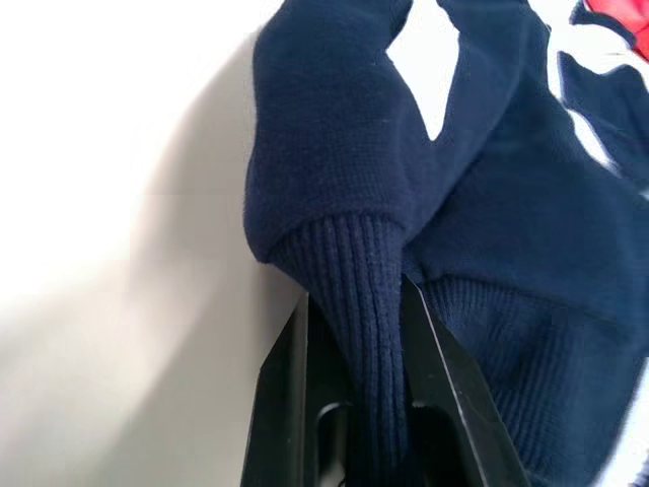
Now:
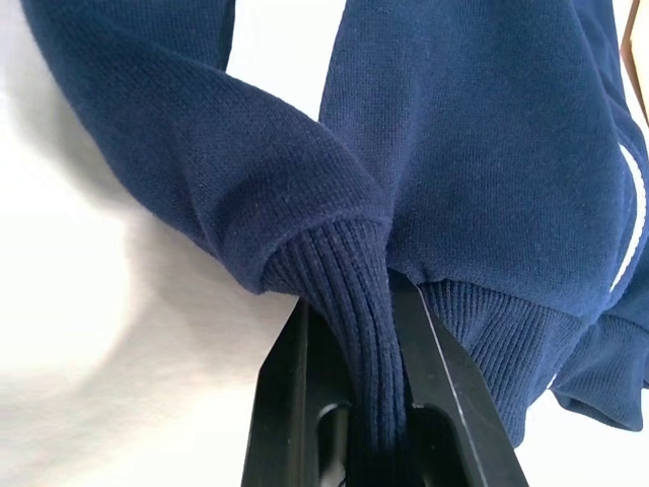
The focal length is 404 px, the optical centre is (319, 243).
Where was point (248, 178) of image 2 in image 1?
moved
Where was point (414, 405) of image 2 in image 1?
on the gripper
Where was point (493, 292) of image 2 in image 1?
moved
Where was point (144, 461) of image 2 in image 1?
out of view
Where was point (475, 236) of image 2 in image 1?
moved
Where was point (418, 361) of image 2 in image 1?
on the gripper
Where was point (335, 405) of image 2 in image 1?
on the gripper
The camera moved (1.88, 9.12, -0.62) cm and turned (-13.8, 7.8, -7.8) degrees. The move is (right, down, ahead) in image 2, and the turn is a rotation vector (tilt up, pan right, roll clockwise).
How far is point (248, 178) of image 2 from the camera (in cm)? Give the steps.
Same point in image 1: it moved, so can't triangulate
Depth by eye ≈ 6.7 cm
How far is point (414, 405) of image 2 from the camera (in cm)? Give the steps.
Same point in image 1: it moves with the camera, so can't triangulate
Depth by eye ≈ 5.7 cm
